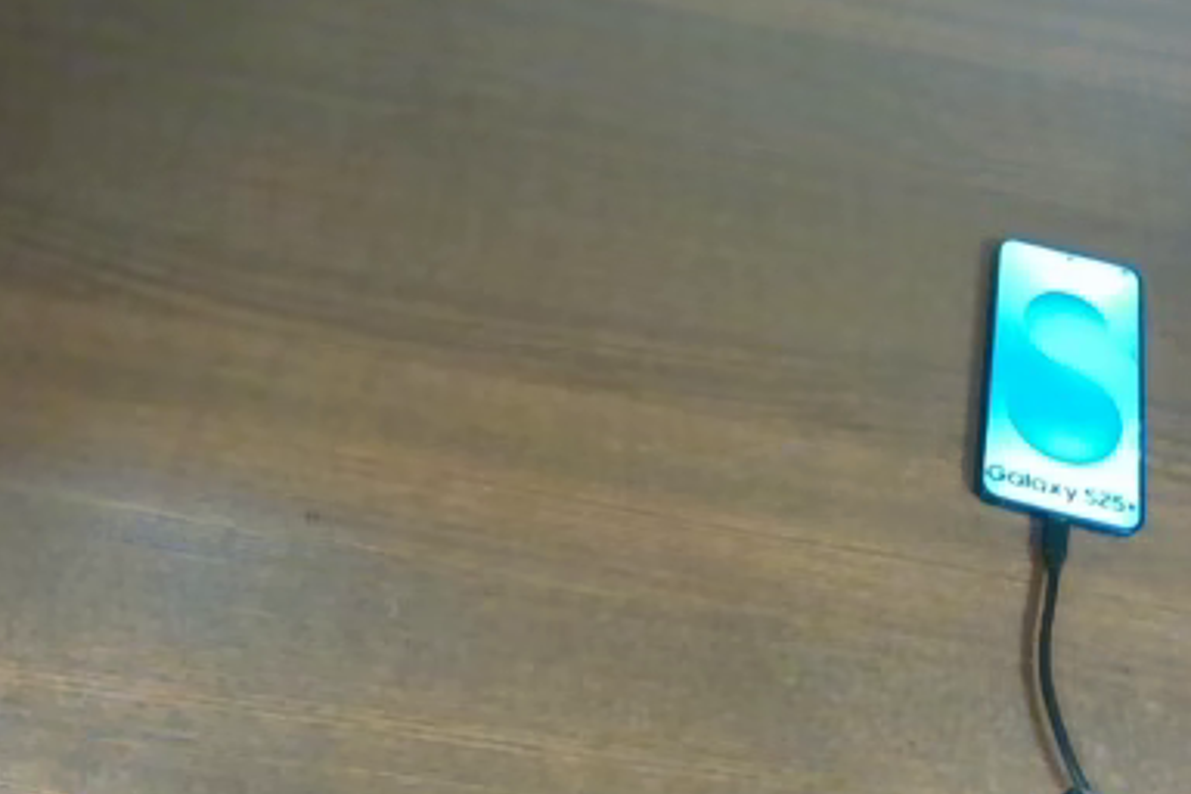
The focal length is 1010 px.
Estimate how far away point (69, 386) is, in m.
0.434
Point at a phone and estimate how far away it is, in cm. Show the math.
Pixel: (1062, 463)
Edges: (988, 381), (1143, 393)
Span in the image = √((1143 - 988)² + (393 - 381)²) = 155 px
Physical span ≈ 7.7 cm
Distance from the camera = focal length × physical span / span in the image = 1010 × 7.7 / 155 = 50.2 cm
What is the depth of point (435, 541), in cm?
42.0
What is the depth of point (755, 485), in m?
0.447
